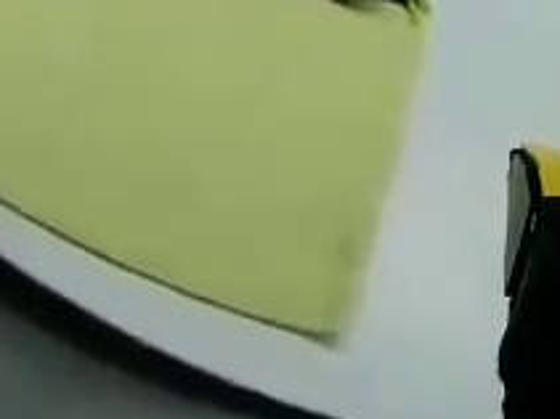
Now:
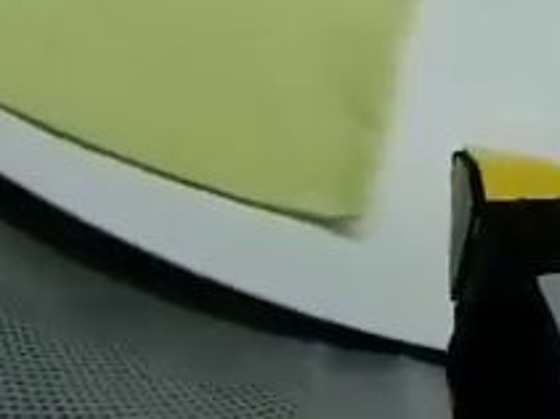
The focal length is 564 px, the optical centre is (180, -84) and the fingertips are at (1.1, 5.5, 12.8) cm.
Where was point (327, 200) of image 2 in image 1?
[314, 318]
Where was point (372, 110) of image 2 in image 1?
[356, 250]
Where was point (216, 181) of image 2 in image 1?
[218, 296]
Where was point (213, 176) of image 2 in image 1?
[216, 292]
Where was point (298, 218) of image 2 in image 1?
[288, 331]
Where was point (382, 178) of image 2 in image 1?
[361, 304]
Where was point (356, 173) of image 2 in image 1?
[339, 299]
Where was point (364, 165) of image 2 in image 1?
[346, 293]
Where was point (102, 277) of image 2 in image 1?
[105, 367]
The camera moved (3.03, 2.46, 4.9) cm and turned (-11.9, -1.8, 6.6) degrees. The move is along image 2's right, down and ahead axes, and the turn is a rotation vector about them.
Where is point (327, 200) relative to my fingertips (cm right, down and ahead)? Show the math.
In image 1: (314, 318)
Lens distortion: too large to triangulate
Estimated depth ≈ 18.6 cm
Right of the camera ≈ 5.5 cm
Down from the camera ≈ 10.6 cm
Offset = (right, down, depth) − fingertips = (5.5, 10.6, 18.6) − (1.1, 5.5, 12.8) = (4.4, 5.1, 5.8) cm
Is that point where the fingertips would close? no
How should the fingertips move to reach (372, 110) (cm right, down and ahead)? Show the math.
In image 1: (356, 250)
Lens distortion: too large to triangulate
Estimated depth ≈ 20.7 cm
Right of the camera ≈ 7.7 cm
Down from the camera ≈ 7.8 cm
Offset = (right, down, depth) − fingertips = (7.7, 7.8, 20.7) − (1.1, 5.5, 12.8) = (6.6, 2.3, 7.9) cm
Is that point where the fingertips would close? no
